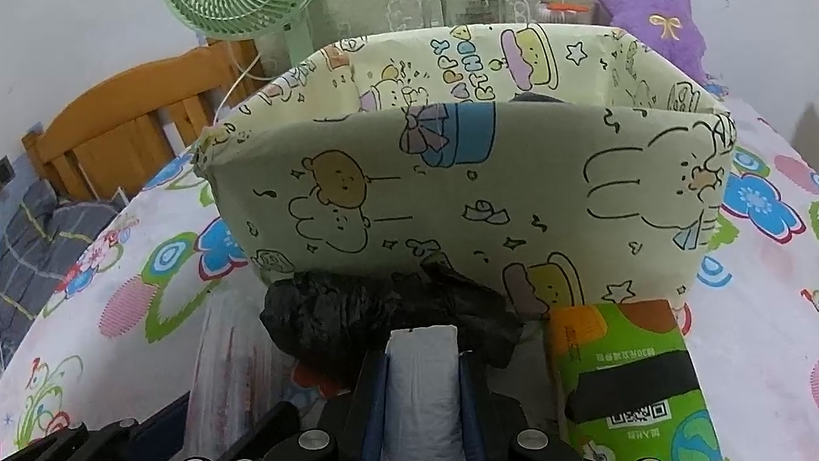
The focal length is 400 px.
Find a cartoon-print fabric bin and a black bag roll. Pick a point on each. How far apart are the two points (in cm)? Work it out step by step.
Cartoon-print fabric bin: at (469, 184), depth ≈ 12.1 cm
Black bag roll: at (386, 313), depth ≈ 12.7 cm
Offset in the image plane ≈ 4.9 cm
Depth offset = 12.7 - 12.1 = 0.6 cm
Straight-line distance = sqrt(offset in the image plane^2 + depth offset^2) = sqrt(4.9^2 + 0.6^2) = 4.9 cm
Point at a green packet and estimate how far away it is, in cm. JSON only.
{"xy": [629, 389], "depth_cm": 11.4}
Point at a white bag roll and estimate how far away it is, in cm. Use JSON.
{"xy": [424, 402], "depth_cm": 10.3}
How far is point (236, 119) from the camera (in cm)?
14.9
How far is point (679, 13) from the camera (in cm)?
33.1
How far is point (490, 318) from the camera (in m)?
0.139
